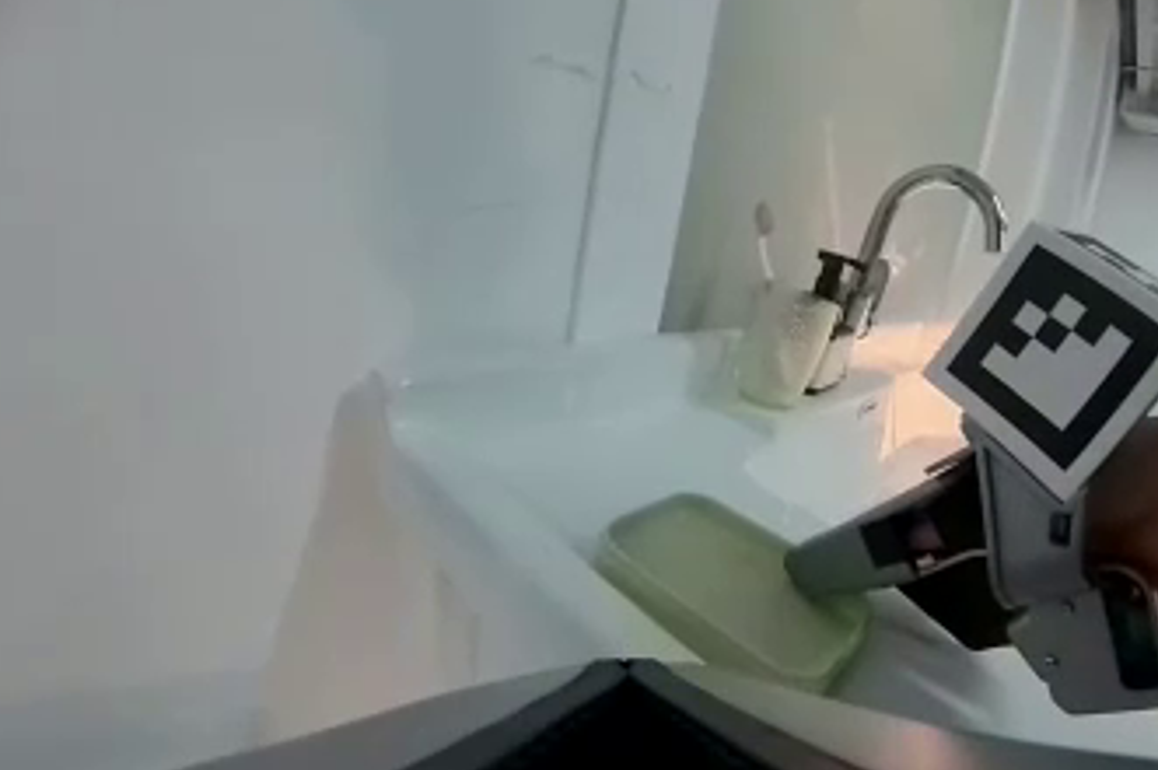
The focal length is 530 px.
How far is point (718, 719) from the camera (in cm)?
8.4
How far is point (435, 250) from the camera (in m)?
0.30
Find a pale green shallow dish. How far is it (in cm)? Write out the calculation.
Position in the image: (704, 568)
Opposite edges: (628, 518), (843, 670)
Apparent size = sqrt((843 - 628)^2 + (670 - 518)^2) = 263 px
Actual size: about 12.2 cm
Distance = focal length * actual size / apparent size = 530 * 12.2 / 263 = 24.6 cm
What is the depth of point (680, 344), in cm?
45.6
